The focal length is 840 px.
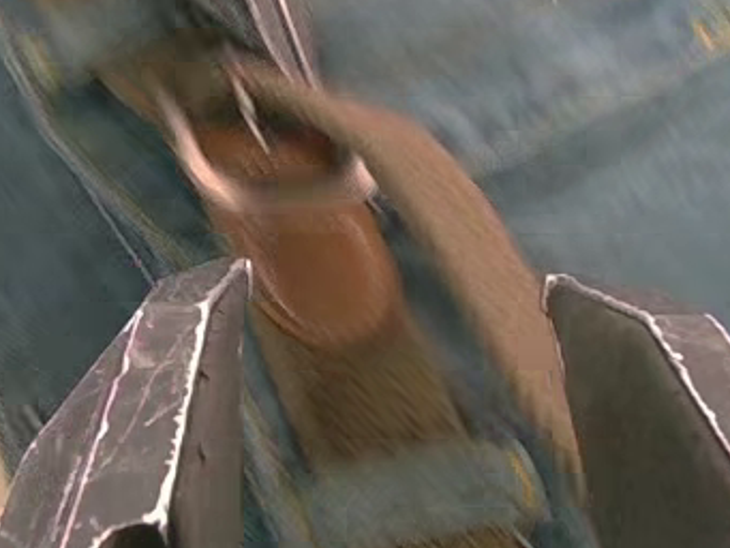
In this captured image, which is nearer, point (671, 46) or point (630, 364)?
point (630, 364)

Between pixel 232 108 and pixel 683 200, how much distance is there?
4.64 inches

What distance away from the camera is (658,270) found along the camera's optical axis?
0.202 m

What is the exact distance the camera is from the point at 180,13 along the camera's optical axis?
6.36 inches

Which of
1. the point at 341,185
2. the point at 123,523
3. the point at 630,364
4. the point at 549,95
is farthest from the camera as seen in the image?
the point at 549,95

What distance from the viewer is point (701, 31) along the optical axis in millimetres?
236

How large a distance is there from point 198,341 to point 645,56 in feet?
0.626

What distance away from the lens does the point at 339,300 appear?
156 millimetres

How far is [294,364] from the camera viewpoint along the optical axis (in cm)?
15.7

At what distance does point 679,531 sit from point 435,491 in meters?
0.081

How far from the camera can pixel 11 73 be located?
0.168m

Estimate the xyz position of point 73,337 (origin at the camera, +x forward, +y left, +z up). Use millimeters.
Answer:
(172, 59, -13)

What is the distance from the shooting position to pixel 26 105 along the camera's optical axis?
0.170m

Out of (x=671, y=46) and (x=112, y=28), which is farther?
(x=671, y=46)

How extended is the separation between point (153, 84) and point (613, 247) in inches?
4.43

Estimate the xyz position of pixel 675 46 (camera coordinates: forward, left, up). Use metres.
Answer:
(0.232, -0.086, 0.063)

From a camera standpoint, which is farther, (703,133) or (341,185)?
(703,133)

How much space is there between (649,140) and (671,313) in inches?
5.82

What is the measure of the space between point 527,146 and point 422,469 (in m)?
0.094

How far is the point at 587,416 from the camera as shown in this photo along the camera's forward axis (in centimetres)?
9.1

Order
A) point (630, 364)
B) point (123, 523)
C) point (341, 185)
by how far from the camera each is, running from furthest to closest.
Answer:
point (341, 185) → point (630, 364) → point (123, 523)

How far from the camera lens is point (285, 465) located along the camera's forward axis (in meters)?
0.153

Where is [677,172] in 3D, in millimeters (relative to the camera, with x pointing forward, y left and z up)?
(214, -79, 26)
